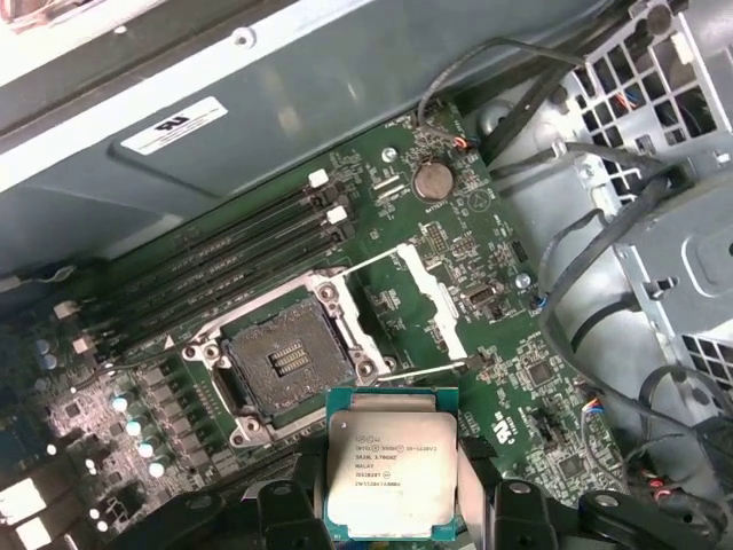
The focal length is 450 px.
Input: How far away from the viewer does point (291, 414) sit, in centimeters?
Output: 25.5 centimeters
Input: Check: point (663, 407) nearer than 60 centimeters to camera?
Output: yes
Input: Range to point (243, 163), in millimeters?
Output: 205 millimeters
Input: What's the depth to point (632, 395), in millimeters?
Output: 274 millimeters
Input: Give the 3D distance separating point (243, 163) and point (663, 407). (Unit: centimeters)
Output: 28.1 centimeters
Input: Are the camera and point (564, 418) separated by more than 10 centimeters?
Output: yes
